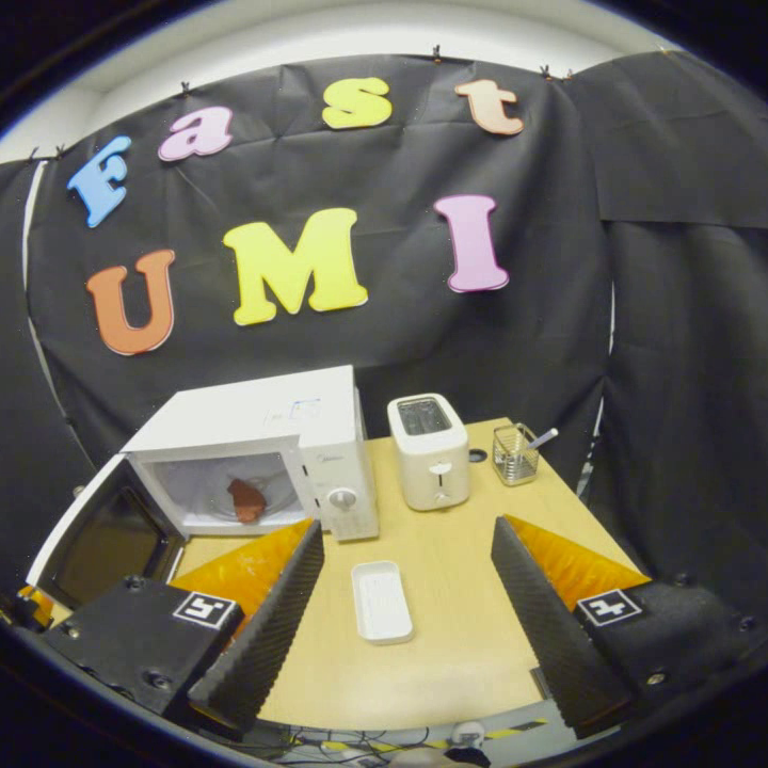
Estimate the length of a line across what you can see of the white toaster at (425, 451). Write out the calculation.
Real size ≈ 11.8 cm
Edge pixels: (398, 457), (467, 444)
Size in the image = √((467 − 398)² + (457 − 444)²) = 70 px
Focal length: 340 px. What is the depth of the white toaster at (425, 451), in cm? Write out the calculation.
Distance from the camera = focal length × real size ÷ size in the image = 340 × 11.8 ÷ 70 = 57.3 cm
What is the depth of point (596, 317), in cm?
90.5
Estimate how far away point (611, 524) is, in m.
1.064
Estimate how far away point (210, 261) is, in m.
0.762
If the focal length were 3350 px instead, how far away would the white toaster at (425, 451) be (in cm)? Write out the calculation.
Distance from the camera = focal length × real size ÷ size in the image = 3350 × 11.8 ÷ 70 = 564.7 cm
